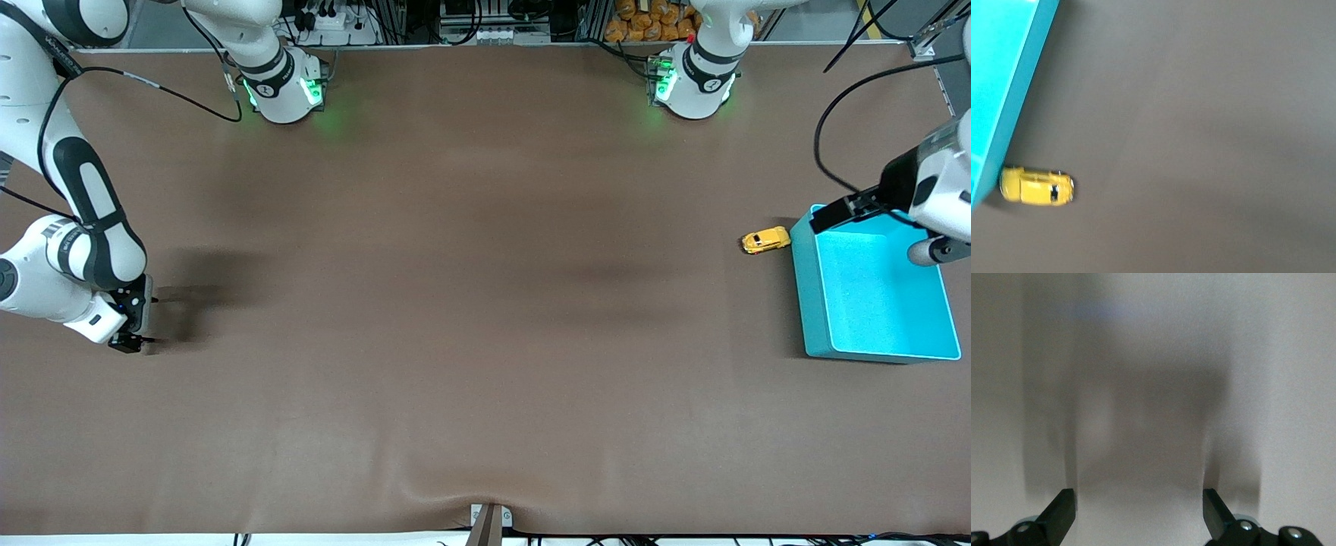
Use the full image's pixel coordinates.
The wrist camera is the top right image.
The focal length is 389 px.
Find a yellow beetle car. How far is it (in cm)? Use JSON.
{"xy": [1037, 188], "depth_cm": 55.3}
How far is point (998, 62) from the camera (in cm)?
54.1
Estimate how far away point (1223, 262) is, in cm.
59.9
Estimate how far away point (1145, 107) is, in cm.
54.4
